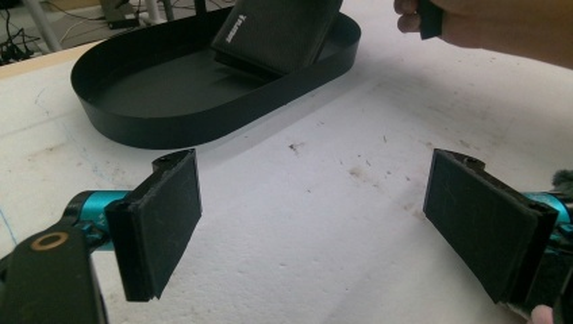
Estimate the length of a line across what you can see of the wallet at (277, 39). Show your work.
Physical size ≈ 10.7 cm
Edges: (214, 39), (326, 39)
Apparent size = 326 - 214 = 112 px
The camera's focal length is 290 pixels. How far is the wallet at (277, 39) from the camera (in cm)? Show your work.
Depth = focal length × physical size / apparent size = 290 × 10.7 / 112 = 27.7 cm
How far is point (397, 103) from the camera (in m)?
0.291
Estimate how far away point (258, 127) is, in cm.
24.4
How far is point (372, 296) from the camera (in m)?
0.150
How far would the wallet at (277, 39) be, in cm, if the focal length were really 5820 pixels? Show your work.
Depth = focal length × physical size / apparent size = 5820 × 10.7 / 112 = 556.0 cm
